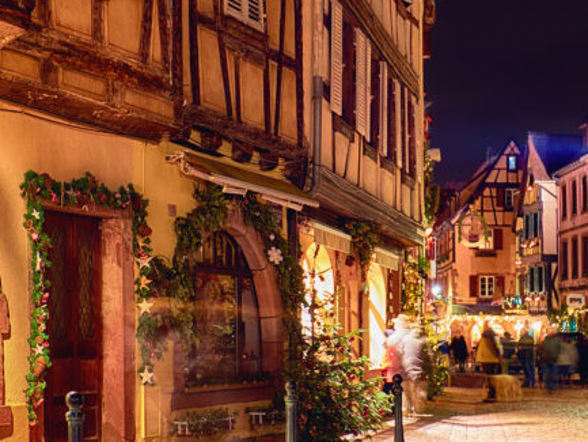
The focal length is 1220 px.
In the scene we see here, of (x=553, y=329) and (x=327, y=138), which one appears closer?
(x=327, y=138)

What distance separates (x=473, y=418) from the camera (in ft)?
69.3

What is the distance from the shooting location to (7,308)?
10.8 m

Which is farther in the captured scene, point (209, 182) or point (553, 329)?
point (553, 329)

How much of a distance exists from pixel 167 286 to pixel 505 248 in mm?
65183

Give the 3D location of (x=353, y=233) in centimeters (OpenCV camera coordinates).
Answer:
(95, 19, 1929)

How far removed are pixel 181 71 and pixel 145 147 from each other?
90 centimetres

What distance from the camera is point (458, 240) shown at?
7643 centimetres

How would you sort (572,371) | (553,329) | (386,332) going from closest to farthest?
(386,332), (572,371), (553,329)

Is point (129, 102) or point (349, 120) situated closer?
point (129, 102)

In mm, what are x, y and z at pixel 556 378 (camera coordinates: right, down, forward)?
(6836, 4118, 31583)

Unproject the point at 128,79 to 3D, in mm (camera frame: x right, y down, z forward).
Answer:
(-1573, -1352, 11804)

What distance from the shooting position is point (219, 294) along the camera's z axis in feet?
47.3

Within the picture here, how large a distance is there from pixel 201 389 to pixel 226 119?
9.82 feet

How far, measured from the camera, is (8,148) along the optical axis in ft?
35.5

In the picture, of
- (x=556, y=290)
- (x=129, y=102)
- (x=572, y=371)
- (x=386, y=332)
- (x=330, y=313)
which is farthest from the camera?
(x=556, y=290)

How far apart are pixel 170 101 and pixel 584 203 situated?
136 feet

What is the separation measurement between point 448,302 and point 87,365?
137ft

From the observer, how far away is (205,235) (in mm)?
13736

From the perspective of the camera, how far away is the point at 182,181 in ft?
43.7

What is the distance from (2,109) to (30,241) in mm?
1206

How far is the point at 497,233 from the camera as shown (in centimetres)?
7557

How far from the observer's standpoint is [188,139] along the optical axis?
1327cm
